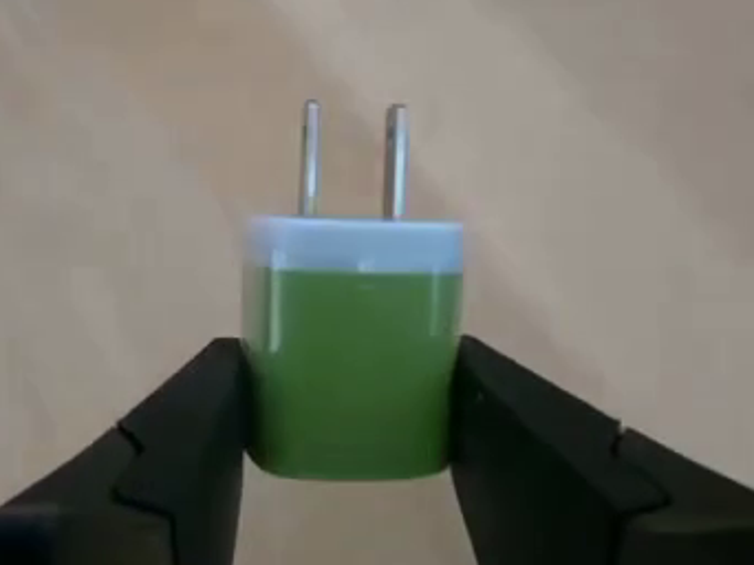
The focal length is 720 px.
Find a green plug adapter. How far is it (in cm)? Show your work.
Position in the image: (351, 358)
Endpoints: (243, 290), (461, 290)
Size in the image = 461 - 243 = 218 px
Physical size ≈ 2.9 cm
Depth = focal length * physical size / size in the image = 720 * 2.9 / 218 = 9.6 cm
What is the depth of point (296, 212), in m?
0.184
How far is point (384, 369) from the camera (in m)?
0.092
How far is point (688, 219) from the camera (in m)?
0.169
